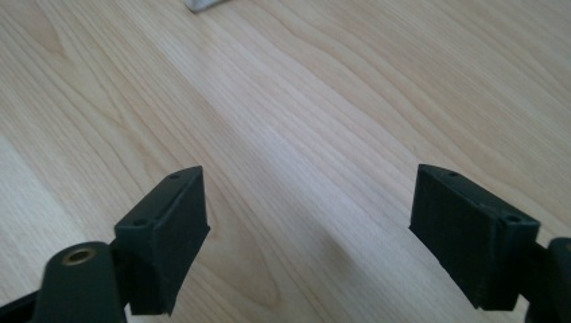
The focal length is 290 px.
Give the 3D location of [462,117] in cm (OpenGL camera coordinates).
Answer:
(10.4, 2.6, -17.1)

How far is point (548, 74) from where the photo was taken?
0.663ft

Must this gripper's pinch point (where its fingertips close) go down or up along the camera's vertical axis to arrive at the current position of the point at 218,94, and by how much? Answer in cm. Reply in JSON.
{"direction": "up", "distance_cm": 4.1}

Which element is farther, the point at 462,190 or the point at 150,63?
the point at 150,63

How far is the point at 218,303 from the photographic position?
113 mm

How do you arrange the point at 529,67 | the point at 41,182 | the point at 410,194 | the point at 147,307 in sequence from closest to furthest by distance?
the point at 147,307 < the point at 41,182 < the point at 410,194 < the point at 529,67

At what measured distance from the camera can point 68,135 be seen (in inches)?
5.09

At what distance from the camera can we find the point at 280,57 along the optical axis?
0.17 meters

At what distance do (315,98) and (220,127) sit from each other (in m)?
0.05

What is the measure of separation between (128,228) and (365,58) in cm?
16.1

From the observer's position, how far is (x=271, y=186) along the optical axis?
0.443ft

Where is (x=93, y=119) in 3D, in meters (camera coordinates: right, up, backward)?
(-0.088, 0.020, -0.134)

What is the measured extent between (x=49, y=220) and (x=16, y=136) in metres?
0.04

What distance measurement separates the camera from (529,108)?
0.603 ft

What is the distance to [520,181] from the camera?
0.16 m

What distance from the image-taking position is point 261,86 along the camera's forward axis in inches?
6.17

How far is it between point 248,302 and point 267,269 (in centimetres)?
1.4

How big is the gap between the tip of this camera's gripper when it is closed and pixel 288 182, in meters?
0.03

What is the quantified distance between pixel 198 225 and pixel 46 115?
3.98 inches

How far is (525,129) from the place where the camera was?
175mm

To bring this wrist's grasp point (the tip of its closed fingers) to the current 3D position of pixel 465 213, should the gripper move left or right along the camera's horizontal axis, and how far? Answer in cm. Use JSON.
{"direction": "right", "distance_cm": 3.7}

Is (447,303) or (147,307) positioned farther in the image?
(447,303)

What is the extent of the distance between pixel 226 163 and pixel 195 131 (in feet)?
0.07

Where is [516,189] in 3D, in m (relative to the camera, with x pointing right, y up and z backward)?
(0.125, -0.015, -0.157)

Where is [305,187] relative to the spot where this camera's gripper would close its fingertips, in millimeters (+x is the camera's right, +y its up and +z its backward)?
(1, -6, -25)

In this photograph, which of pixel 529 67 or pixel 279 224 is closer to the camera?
pixel 279 224

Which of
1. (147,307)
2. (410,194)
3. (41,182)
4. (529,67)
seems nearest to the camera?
(147,307)
